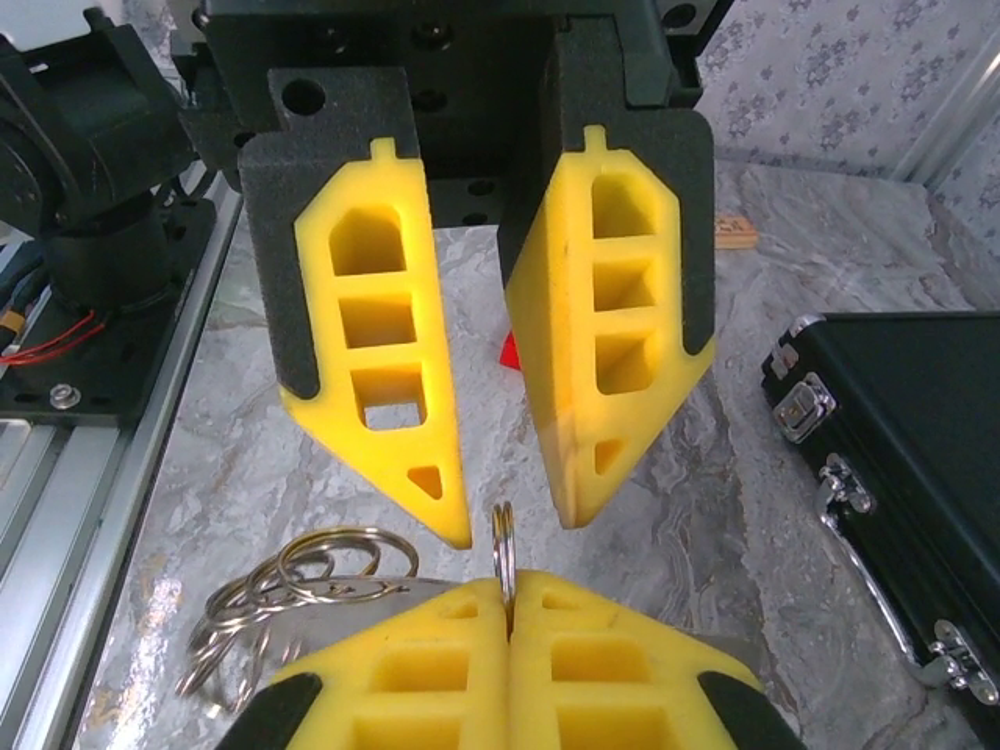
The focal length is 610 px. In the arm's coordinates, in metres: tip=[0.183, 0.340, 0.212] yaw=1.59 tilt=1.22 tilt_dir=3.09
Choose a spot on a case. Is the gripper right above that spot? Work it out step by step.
Case: at (886, 399)
Going straight down, the gripper lands: below the picture
Error right in the picture ≈ 0.237 m
Error up in the picture ≈ 0.180 m
Picture right, in the arm's axes = (cos(yaw), sin(yaw)) = (cos(1.59), sin(1.59)) = (-0.019, 1.000)
Picture up, in the arm's axes = (-sin(yaw), cos(yaw)) = (-1.000, -0.019)
Move = error right · picture right + error up · picture up = 0.237 · (-0.019, 1.000) + 0.180 · (-1.000, -0.019) = (-0.185, 0.234) m
New position = tip + move = (0.183, 0.340) + (-0.185, 0.234) = (-0.002, 0.574) m
Distance to move = √((-0.185)² + 0.234²) = 0.298 m
Lined up (within 0.02 m)? 0.298 ≥ 0.02, so no
